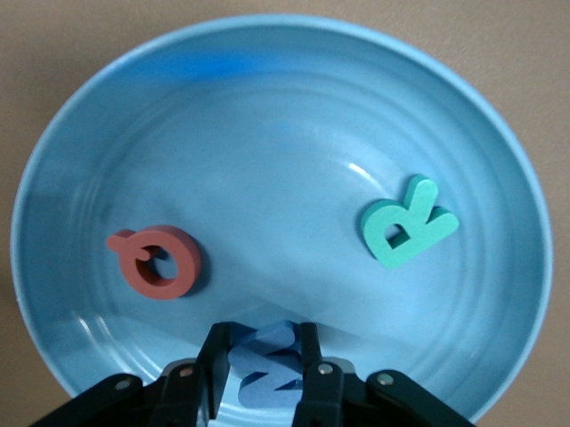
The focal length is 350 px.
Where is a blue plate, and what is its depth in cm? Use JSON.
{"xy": [267, 106], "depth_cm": 12.4}
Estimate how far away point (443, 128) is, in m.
0.118
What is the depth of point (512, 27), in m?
0.118
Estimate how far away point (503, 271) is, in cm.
13.3
